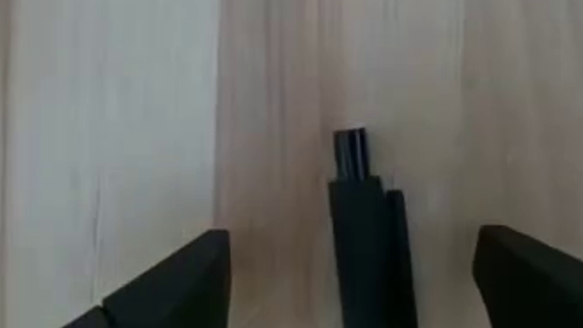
the black pen separation from fingertips (cm): 1.1
